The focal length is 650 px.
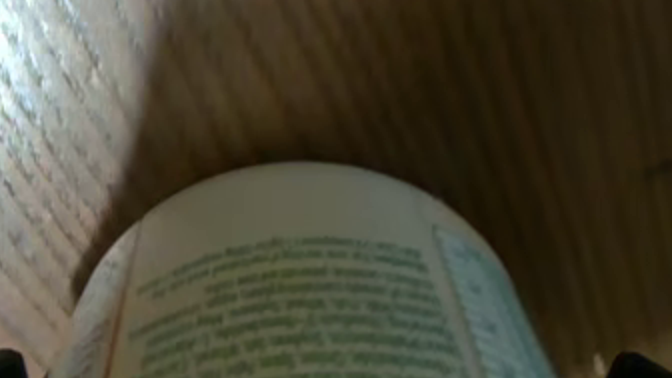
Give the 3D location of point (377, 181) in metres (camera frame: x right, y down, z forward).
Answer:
(0.005, -0.001, 0.089)

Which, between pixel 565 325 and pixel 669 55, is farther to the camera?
pixel 565 325

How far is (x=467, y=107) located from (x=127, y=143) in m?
0.047

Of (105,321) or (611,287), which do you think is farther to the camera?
(611,287)

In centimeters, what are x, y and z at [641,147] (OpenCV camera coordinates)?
(4.3, -0.6, 9.3)

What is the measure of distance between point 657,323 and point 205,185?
0.077 metres

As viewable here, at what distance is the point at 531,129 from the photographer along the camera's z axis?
9.1 cm

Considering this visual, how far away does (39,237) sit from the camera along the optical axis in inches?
3.77

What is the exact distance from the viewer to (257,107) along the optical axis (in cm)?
8.7

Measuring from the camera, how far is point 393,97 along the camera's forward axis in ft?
0.287

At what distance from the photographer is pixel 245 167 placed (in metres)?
0.091

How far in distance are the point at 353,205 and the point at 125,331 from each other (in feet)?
0.102

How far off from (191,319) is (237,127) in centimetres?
3.0

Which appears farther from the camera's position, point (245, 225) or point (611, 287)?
point (611, 287)

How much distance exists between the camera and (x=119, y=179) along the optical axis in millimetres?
91

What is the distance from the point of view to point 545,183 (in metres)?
0.095

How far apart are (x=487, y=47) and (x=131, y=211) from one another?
5.5cm

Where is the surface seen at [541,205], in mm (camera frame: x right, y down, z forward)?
(30, 2, 97)

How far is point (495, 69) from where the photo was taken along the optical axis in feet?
0.283

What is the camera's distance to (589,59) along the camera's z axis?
8.6cm

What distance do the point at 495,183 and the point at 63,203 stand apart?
63 mm
